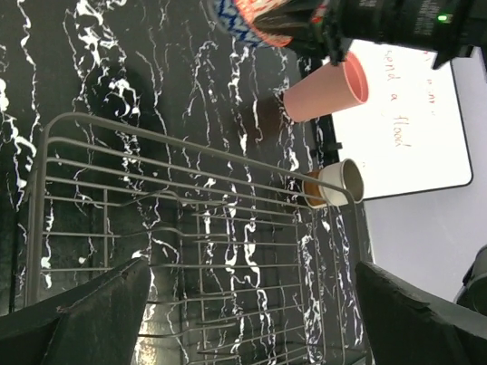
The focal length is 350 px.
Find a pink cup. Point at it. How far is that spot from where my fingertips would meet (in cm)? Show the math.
Where the fingertips would meet: pixel (254, 266), depth ≈ 14.9 cm
Pink cup: pixel (333, 90), depth ≈ 55.3 cm
Ahead = object depth - fingertip depth = 55.3 - 14.9 = 40.4 cm
Right of the fingertips ≈ 11.9 cm
Down from the fingertips ≈ -22.5 cm
Straight-line distance = sqrt(ahead^2 + right^2 + down^2) = sqrt(40.4^2 + 11.9^2 + (-22.5)^2) = 47.7 cm
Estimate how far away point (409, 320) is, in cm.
9.9
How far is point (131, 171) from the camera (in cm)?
37.9
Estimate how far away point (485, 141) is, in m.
0.737
